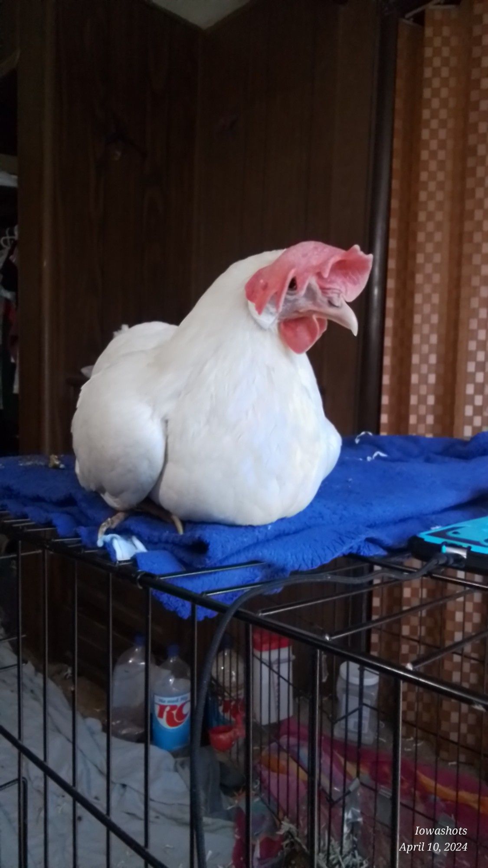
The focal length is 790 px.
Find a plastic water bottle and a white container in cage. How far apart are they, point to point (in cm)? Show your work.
Plastic water bottle: at (172, 703), depth ≈ 215.1 cm
White container in cage: at (272, 677), depth ≈ 192.8 cm
Offset in the image plane ≈ 29.8 cm
Depth offset = 215.1 - 192.8 = 22.3 cm
Straight-line distance = sqrt(offset in the image plane^2 + depth offset^2) = sqrt(29.8^2 + 22.3^2) = 37.2 cm
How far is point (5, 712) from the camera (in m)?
2.252
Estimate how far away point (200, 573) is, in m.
1.029
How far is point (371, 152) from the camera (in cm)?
195.3
